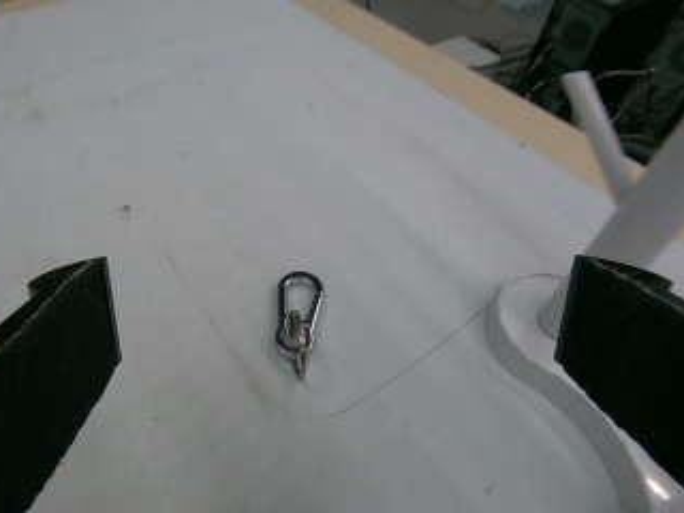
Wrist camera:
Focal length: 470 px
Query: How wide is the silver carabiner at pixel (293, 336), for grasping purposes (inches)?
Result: 0.7 in
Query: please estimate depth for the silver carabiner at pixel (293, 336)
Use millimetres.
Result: 212 mm
